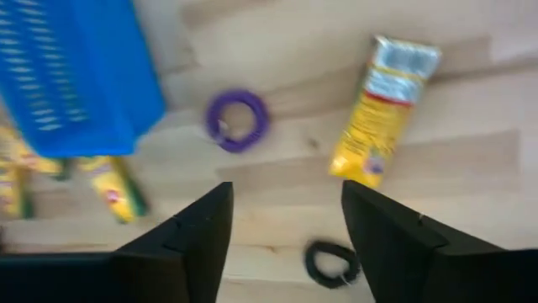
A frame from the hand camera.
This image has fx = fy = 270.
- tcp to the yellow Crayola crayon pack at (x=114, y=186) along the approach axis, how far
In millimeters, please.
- Approximately 150 millimeters.
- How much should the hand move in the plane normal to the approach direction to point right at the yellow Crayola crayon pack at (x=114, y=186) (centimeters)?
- Left: 16.8 centimeters; down: 7.8 centimeters.
